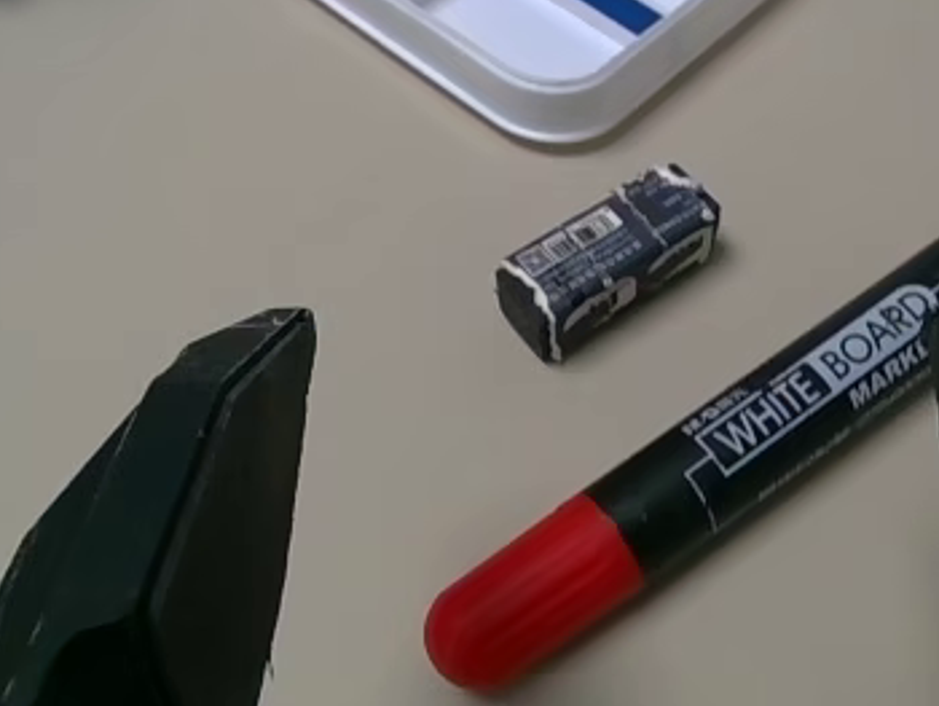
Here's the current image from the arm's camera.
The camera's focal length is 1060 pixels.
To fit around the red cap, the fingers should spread 0.6 inches.
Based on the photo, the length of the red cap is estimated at 1.3 inches.
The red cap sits 6.2 inches from the camera.
